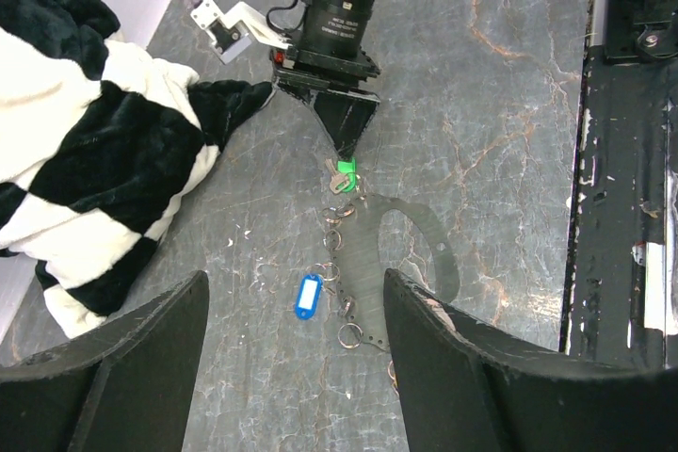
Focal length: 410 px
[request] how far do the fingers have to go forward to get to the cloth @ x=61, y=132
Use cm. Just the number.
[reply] 26.4
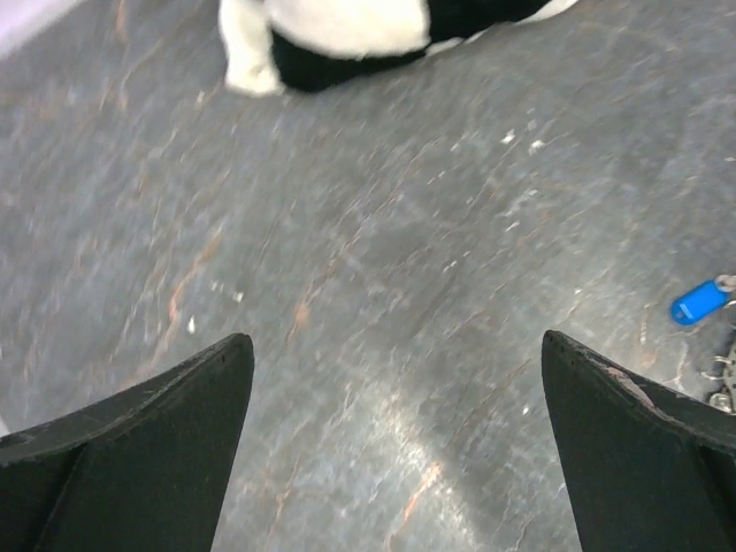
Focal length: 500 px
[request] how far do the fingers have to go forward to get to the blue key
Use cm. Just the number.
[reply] 15.6
